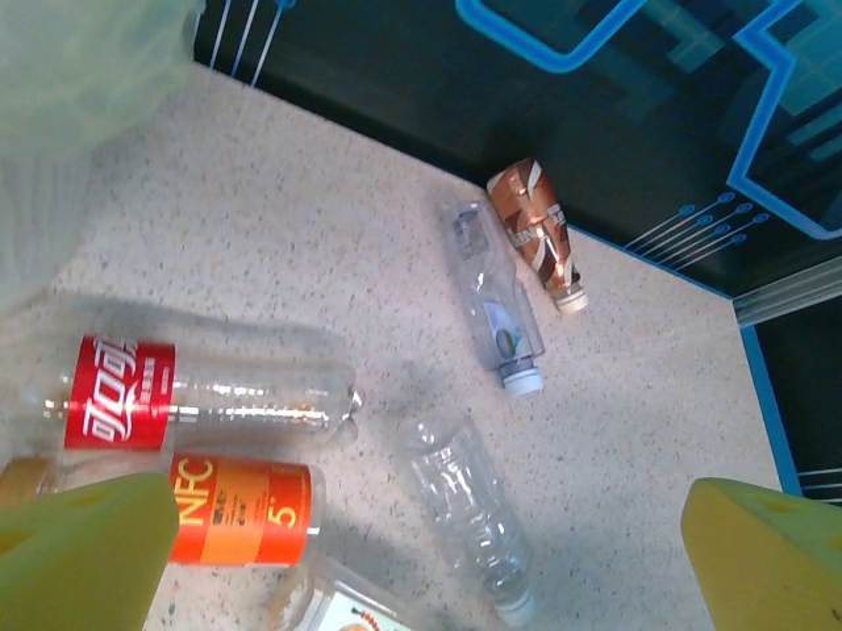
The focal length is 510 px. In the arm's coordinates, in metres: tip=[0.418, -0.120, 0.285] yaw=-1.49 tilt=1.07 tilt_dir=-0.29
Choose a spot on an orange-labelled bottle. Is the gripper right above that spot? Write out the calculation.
Orange-labelled bottle: at (237, 508)
Where the gripper would land: (195, 548)
Gap right in the image ≈ 0.017 m
Gap up in the image ≈ 0.020 m
Image right, in the arm's axes = (cos(yaw), sin(yaw)) = (cos(-1.49), sin(-1.49)) = (0.081, -0.997)
Image up, in the arm's axes = (-sin(yaw), cos(yaw)) = (0.997, 0.081)
Move = gap right * image right + gap up * image up = 0.017 * (0.081, -0.997) + 0.020 * (0.997, 0.081) = (0.021, -0.015) m
New position = tip + move = (0.418, -0.120) + (0.021, -0.015) = (0.439, -0.135) m
Distance to move = sqrt(0.021^2 + (-0.015)^2) = 0.026 m
Lined up (within 0.02 m)? 0.026 >= 0.02, so no
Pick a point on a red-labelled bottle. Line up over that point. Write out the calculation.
Red-labelled bottle: at (198, 395)
Where the gripper would land: (195, 548)
Gap right in the image ≈ -0.014 m
Gap up in the image ≈ 0.077 m
Image right, in the arm's axes = (cos(yaw), sin(yaw)) = (cos(-1.49), sin(-1.49)) = (0.081, -0.997)
Image up, in the arm's axes = (-sin(yaw), cos(yaw)) = (0.997, 0.081)
Move = gap right * image right + gap up * image up = -0.014 * (0.081, -0.997) + 0.077 * (0.997, 0.081) = (0.076, 0.020) m
New position = tip + move = (0.418, -0.120) + (0.076, 0.020) = (0.494, -0.100) m
Distance to move = sqrt(0.076^2 + 0.020^2) = 0.079 m
Lined up before moving (within 0.02 m)? 0.079 >= 0.02, so no
